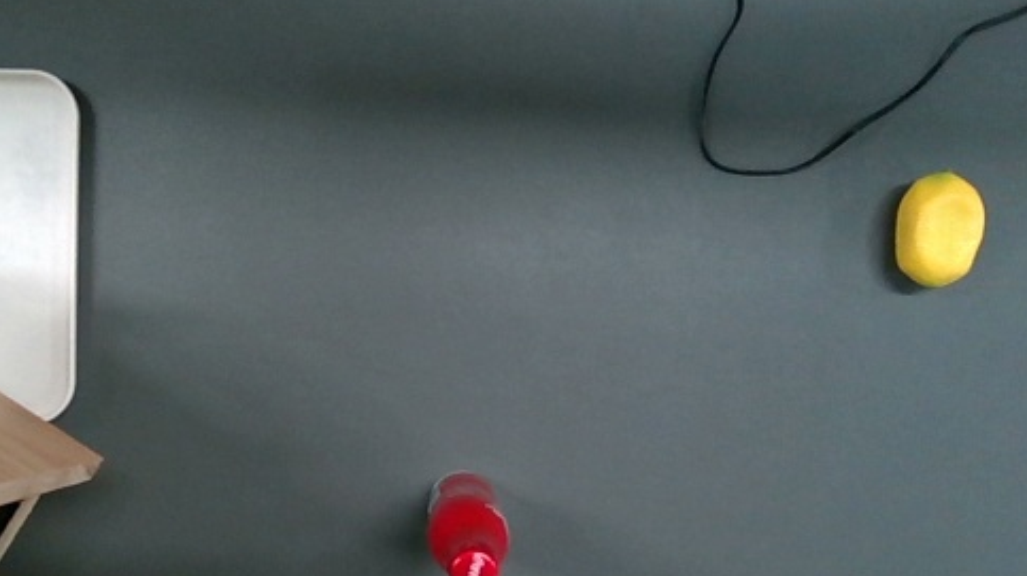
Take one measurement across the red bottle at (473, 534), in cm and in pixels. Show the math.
Real size: about 5.0 cm
Opposite edges: (428, 534), (507, 534)
Size in pixels = 507 - 428 = 79 px
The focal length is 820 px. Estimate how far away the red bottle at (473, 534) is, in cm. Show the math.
Depth = focal length * real size / size in pixels = 820 * 5.0 / 79 = 51.9 cm
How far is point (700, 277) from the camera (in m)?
0.624
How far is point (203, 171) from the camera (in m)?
0.622
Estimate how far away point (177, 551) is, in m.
0.640
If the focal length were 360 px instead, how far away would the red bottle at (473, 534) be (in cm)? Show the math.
Depth = focal length * real size / size in pixels = 360 * 5.0 / 79 = 22.8 cm
